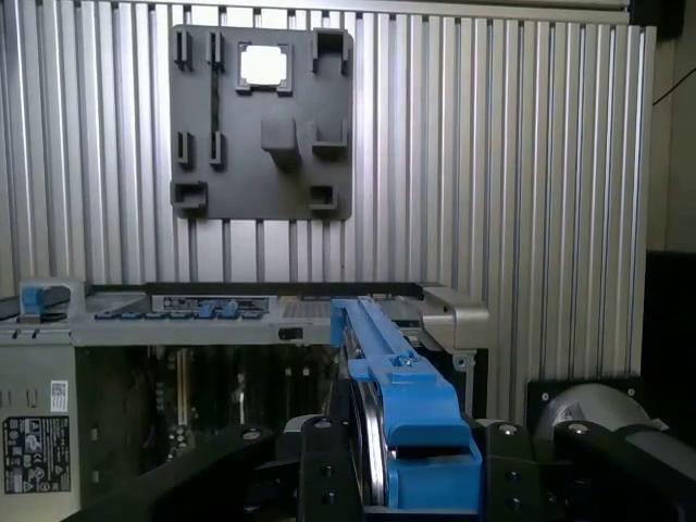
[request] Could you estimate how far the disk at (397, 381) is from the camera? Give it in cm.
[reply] 12.1 centimetres
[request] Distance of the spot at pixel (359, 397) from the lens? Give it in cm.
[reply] 13.0 centimetres
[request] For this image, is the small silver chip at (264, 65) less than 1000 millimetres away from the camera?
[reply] yes
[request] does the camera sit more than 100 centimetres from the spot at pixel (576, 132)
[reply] no
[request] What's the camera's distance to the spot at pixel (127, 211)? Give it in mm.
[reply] 499 millimetres
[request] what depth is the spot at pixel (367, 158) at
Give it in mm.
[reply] 517 millimetres
